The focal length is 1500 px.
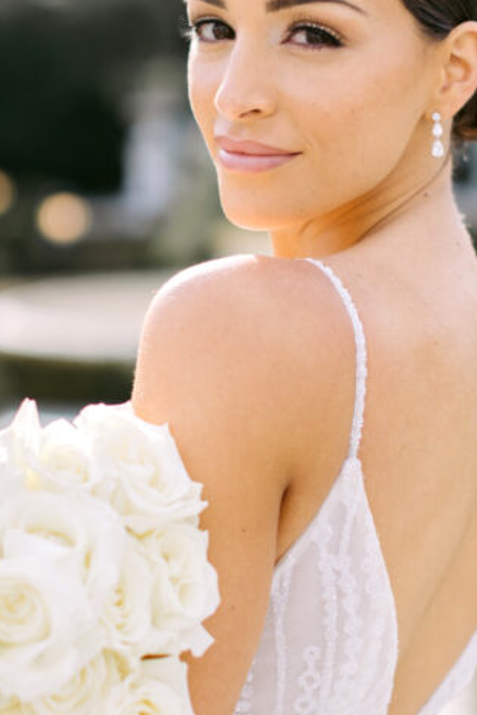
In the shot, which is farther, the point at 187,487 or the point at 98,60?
the point at 98,60

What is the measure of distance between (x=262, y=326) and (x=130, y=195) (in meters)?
23.5

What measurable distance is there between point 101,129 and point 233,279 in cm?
2406

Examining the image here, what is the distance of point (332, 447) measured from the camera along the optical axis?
1.25 meters

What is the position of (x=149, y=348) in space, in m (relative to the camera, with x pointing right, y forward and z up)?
(-0.07, 1.22, 0.01)

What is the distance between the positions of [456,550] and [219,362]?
397 millimetres

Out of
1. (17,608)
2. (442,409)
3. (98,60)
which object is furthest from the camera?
(98,60)

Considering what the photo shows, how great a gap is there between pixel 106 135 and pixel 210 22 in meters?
23.8

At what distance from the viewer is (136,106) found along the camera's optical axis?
973 inches

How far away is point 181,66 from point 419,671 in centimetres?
2437

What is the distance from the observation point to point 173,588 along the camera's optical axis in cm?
113

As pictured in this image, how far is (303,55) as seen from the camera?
1372 mm

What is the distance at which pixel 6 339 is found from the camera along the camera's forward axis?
1166 centimetres

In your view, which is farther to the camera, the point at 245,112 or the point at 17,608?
the point at 245,112

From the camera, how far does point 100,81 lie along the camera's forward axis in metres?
24.9

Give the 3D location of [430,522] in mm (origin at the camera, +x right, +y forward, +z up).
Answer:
(176, 1379, -152)

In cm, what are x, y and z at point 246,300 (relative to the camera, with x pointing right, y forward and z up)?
(1, 121, 5)

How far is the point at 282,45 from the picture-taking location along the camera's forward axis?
1.38m

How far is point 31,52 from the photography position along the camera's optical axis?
24719mm

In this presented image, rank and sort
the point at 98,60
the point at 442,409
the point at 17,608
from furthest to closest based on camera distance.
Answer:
the point at 98,60
the point at 442,409
the point at 17,608

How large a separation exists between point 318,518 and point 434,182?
16.5 inches

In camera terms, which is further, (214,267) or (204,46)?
(204,46)

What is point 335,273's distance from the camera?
1.32 meters
